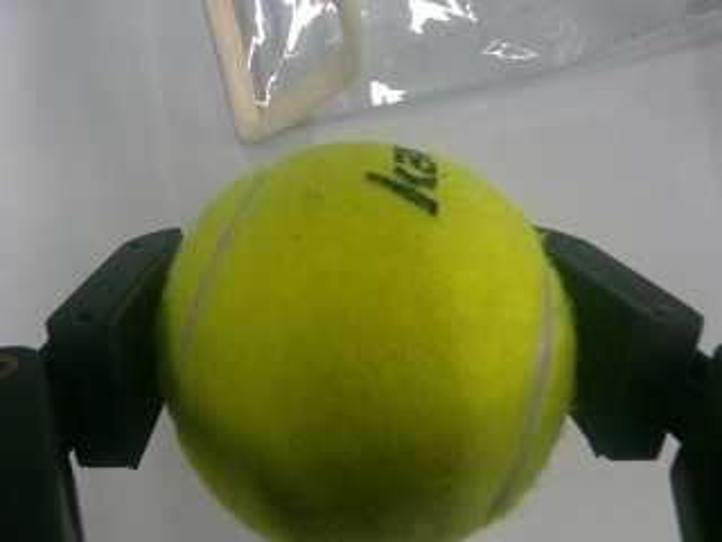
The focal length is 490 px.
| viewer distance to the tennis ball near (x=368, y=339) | 63 mm |
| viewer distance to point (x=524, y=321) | 69 mm |
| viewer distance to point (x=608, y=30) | 203 mm |
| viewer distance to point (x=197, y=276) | 71 mm |
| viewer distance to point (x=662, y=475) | 198 mm |
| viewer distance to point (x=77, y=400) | 68 mm |
